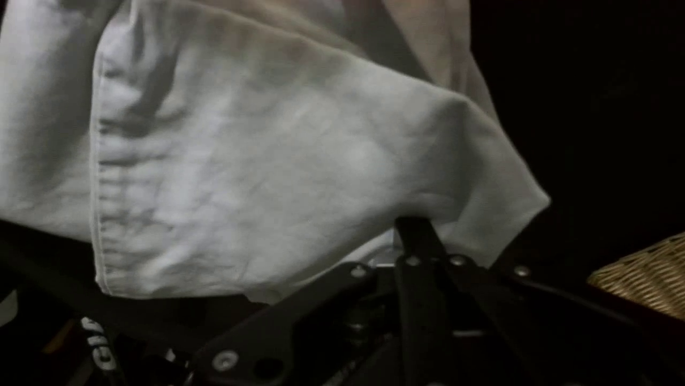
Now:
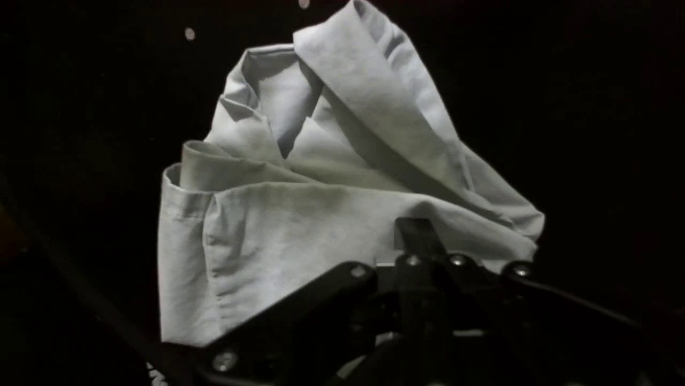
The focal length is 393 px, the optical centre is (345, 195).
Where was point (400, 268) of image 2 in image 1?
on the gripper
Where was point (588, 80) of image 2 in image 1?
out of view
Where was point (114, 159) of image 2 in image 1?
out of view
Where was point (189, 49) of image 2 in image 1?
out of view
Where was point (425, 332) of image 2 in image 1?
on the gripper
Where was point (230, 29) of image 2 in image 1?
out of view
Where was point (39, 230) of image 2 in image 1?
out of view
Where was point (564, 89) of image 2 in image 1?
out of view
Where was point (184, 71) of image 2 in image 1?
out of view
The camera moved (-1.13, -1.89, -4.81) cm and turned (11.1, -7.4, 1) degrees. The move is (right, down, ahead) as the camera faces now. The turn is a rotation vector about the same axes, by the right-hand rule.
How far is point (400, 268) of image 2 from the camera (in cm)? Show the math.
Match in image 1: it moves with the camera, so can't triangulate
Depth ≈ 12.3 cm
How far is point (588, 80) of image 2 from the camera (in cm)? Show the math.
Match in image 1: out of view, so can't triangulate
Depth ≈ 19.1 cm
